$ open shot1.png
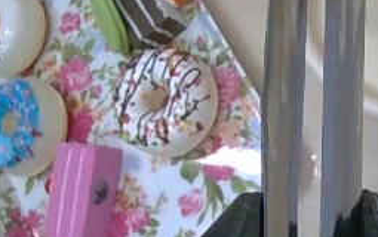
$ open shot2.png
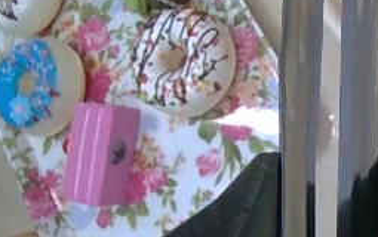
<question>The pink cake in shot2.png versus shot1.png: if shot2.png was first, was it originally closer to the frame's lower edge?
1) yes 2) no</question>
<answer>2</answer>
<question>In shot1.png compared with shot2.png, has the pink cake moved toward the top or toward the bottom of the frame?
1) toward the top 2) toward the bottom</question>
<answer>2</answer>
